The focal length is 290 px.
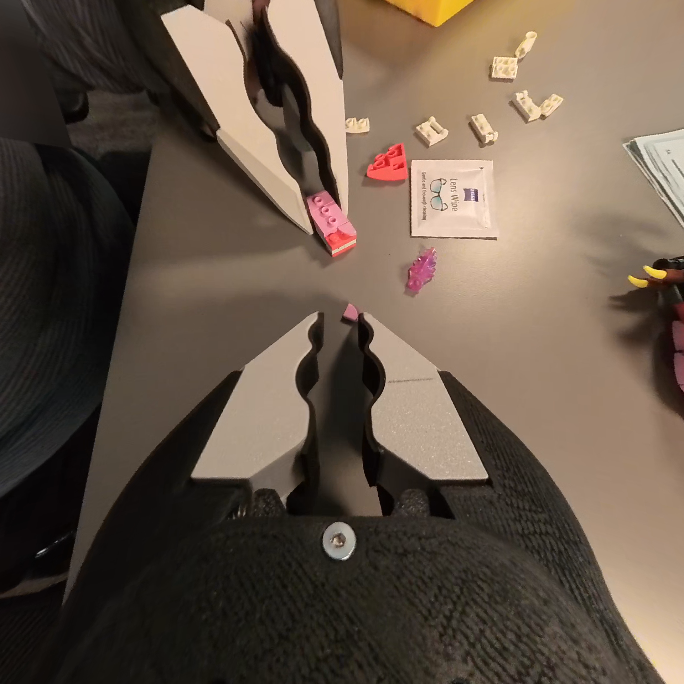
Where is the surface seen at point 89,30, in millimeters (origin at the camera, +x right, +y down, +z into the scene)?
(-148, -182, 168)

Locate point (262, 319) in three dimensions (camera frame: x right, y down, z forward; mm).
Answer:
(-44, -12, 159)

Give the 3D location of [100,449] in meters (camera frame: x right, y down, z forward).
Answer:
(-0.120, 0.053, 0.142)

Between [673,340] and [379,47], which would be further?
[379,47]

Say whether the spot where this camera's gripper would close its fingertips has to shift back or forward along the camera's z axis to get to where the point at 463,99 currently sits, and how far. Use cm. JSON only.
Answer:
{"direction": "forward", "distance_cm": 4.6}

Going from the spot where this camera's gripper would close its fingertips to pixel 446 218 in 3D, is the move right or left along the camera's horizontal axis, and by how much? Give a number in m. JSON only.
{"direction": "right", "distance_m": 0.062}

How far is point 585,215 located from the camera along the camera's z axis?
0.550 feet

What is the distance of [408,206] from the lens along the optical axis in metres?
0.176

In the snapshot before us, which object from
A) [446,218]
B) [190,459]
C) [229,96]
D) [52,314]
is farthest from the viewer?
[52,314]

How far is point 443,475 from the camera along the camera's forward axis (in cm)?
6.4

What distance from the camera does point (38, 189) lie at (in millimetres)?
188

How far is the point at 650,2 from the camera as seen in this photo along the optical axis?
0.717 feet

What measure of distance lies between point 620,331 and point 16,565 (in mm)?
420

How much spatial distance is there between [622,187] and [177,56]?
0.799ft

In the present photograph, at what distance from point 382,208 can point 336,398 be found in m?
0.118

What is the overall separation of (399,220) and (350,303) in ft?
0.203

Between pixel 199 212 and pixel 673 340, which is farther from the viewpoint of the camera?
pixel 199 212

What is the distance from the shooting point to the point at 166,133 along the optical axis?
20.4 cm

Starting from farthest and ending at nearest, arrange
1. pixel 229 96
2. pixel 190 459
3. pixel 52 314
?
1. pixel 52 314
2. pixel 229 96
3. pixel 190 459

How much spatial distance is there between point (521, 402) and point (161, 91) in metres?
0.287

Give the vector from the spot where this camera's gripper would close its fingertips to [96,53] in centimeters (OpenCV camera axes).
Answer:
(-15.2, -16.5, 2.5)

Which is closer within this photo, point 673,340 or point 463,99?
point 673,340

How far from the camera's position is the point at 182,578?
0.150ft

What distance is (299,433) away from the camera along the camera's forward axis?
0.075m

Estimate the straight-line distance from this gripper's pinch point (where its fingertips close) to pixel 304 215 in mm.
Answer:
61

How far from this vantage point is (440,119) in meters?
0.196

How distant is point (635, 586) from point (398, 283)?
0.164 metres
